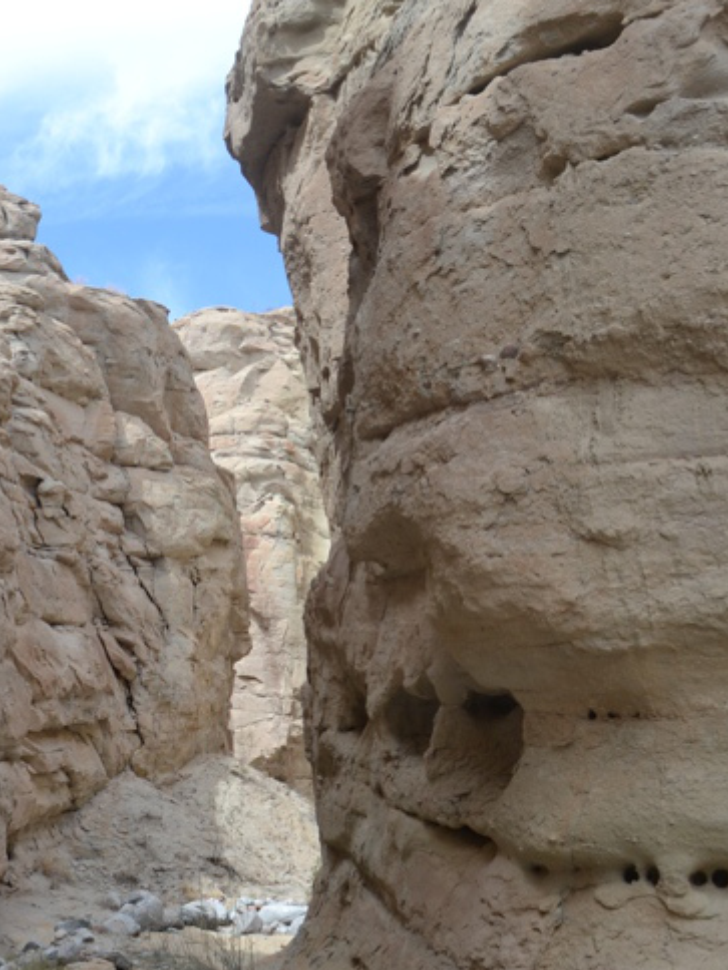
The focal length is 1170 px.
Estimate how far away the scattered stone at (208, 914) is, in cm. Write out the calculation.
Edges: (180, 914), (229, 914)
Physical size ~ 38.2 cm
Size in pixels = 229 - 180 = 49 px
Distance from the camera = focal length * physical size / size in pixels = 1170 * 38.2 / 49 = 912.1 cm
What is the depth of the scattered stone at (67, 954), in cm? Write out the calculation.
Edges: (47, 957), (87, 946)
Physical size ~ 27.0 cm
Size in pixels = sqrt((87 - 47)**2 + (957 - 946)**2) = 41 px
Distance from the camera = focal length * physical size / size in pixels = 1170 * 27.0 / 41 = 770.5 cm
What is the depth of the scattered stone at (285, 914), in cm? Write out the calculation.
Edges: (257, 918), (307, 908)
Physical size ~ 39.6 cm
Size in pixels = sqrt((307 - 257)**2 + (918 - 908)**2) = 51 px
Distance from the camera = focal length * physical size / size in pixels = 1170 * 39.6 / 51 = 908.5 cm
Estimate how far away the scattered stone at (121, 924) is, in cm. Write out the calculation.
Edges: (104, 919), (140, 931)
Physical size ~ 28.8 cm
Size in pixels = sqrt((140 - 104)**2 + (931 - 919)**2) = 38 px
Distance from the camera = focal length * physical size / size in pixels = 1170 * 28.8 / 38 = 886.7 cm
